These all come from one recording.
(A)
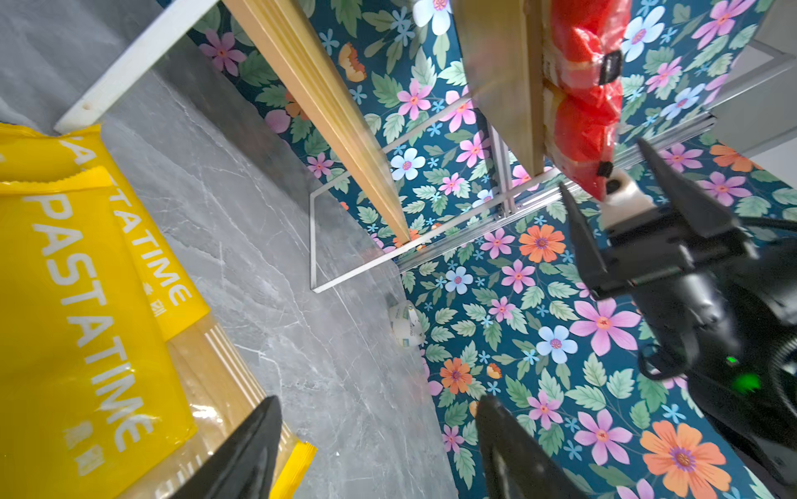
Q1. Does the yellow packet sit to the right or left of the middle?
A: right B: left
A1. B

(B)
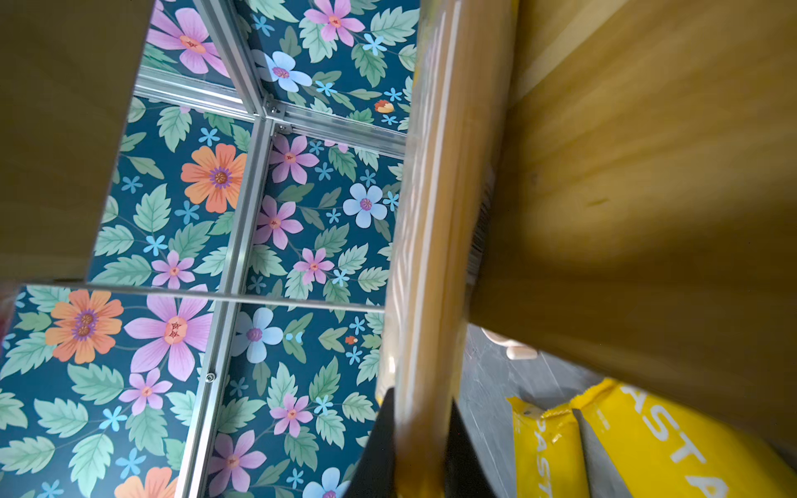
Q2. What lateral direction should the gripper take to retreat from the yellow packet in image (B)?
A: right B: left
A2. B

